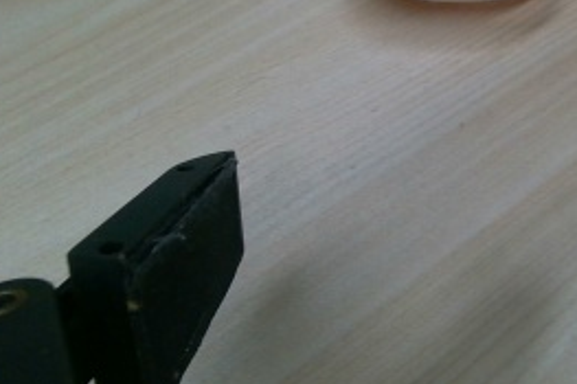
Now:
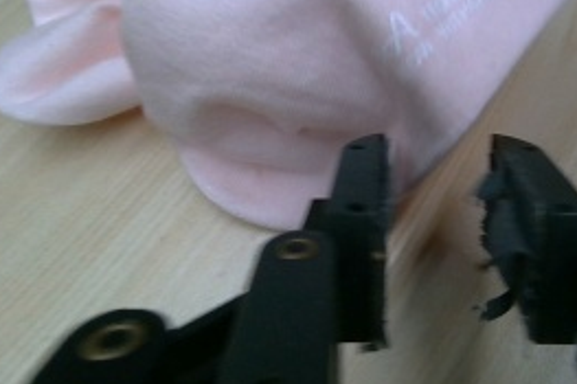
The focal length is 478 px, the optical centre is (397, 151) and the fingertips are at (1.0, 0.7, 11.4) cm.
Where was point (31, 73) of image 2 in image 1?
out of view
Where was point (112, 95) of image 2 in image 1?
out of view
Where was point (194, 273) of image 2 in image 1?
[486, 165]
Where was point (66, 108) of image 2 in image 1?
out of view
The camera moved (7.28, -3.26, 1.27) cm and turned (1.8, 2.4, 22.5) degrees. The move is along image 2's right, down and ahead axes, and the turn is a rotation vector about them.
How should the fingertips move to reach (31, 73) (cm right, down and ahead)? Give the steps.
Match in image 1: out of view, so can't triangulate
Estimated depth ≈ 13.5 cm
Right of the camera ≈ -10.5 cm
Down from the camera ≈ -2.2 cm
From the fingertips = (right, down, depth) - fingertips = (-10.5, -2.2, 13.5) - (1.0, 0.7, 11.4) = (-11.5, -2.9, 2.1) cm
Between the fingers? no
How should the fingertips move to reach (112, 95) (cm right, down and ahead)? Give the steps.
Match in image 1: out of view, so can't triangulate
Estimated depth ≈ 13.2 cm
Right of the camera = (x - centre x) · depth / focal length = (112 - 397) · 13.2 / 478 = -7.9 cm
Down from the camera = (y - centre y) · depth / focal length = (95 - 151) · 13.2 / 478 = -1.5 cm
From the fingertips = (right, down, depth) - fingertips = (-7.9, -1.5, 13.2) - (1.0, 0.7, 11.4) = (-8.9, -2.2, 1.8) cm
Between the fingers? no
